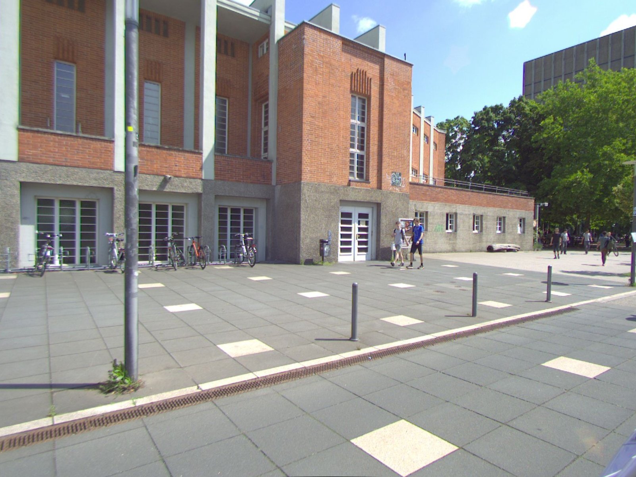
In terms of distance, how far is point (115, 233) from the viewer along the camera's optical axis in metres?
12.5

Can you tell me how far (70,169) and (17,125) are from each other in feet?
10.9

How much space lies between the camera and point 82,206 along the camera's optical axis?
13.6m

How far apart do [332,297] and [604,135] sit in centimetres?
3924

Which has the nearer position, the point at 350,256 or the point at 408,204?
the point at 350,256

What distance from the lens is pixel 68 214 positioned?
1347cm

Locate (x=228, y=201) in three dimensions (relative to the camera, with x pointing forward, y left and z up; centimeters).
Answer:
(1617, 361, 146)

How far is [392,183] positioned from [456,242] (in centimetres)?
972

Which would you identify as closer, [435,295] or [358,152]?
[435,295]

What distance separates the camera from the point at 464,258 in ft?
65.4

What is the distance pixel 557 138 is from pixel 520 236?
14.8m

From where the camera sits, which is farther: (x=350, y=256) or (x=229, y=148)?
(x=229, y=148)

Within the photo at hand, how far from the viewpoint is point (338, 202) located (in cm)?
1603

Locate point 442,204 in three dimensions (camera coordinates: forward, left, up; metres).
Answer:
(24.43, -7.79, 2.08)

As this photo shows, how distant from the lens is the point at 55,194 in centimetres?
1288

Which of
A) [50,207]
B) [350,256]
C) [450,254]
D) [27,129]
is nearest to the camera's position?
[27,129]

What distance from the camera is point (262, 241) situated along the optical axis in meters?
17.1

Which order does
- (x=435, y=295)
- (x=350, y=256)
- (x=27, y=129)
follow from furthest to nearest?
(x=350, y=256), (x=27, y=129), (x=435, y=295)

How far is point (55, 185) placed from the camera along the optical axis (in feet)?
42.2

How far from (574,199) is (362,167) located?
2714 cm

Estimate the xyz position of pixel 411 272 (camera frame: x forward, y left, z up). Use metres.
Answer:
(13.47, -3.23, -1.10)

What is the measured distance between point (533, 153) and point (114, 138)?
43691 millimetres

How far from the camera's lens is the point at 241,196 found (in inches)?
648
